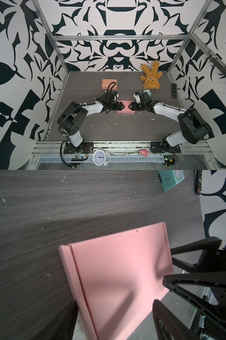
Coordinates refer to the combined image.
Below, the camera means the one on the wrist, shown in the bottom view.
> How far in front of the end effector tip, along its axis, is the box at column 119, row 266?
0.021 metres
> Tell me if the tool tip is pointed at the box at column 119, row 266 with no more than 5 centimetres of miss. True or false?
true
